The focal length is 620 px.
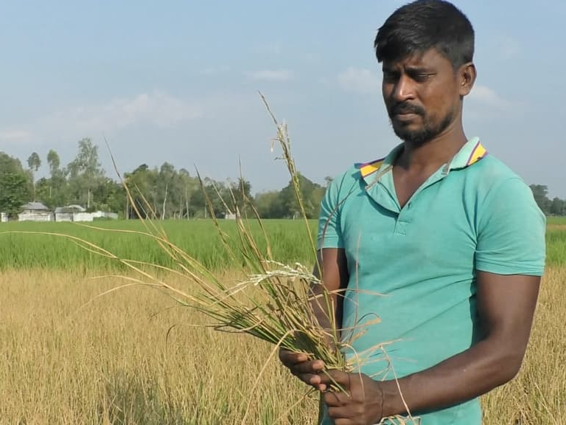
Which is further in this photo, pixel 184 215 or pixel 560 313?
pixel 560 313

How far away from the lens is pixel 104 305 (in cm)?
523

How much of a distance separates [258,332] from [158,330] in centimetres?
290

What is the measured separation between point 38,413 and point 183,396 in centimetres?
60

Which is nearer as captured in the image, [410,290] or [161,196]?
[410,290]

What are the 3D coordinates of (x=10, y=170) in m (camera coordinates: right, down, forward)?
(-31.10, -4.75, 70.55)

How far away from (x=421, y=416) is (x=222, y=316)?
455 mm

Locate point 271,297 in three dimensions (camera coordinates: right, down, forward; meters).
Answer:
(-0.02, 0.17, 1.25)

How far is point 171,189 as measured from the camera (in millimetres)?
2413

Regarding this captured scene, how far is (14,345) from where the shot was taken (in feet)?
12.5

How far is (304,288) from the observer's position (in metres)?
1.24

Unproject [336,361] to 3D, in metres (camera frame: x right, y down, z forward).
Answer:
(0.10, 0.29, 1.19)

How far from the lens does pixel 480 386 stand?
1099 mm

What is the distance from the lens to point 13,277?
6991mm

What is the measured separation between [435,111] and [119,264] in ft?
23.4

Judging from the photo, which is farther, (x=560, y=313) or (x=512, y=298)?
(x=560, y=313)

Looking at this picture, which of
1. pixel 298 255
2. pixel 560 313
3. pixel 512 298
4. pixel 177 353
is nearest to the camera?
pixel 512 298

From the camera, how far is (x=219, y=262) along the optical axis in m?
9.01

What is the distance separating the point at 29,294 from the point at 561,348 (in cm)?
442

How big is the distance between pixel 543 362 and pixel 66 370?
2470 mm

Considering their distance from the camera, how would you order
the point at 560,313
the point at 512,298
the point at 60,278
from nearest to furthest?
1. the point at 512,298
2. the point at 560,313
3. the point at 60,278

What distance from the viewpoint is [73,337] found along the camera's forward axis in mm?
3859

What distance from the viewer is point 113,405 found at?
2.75 meters
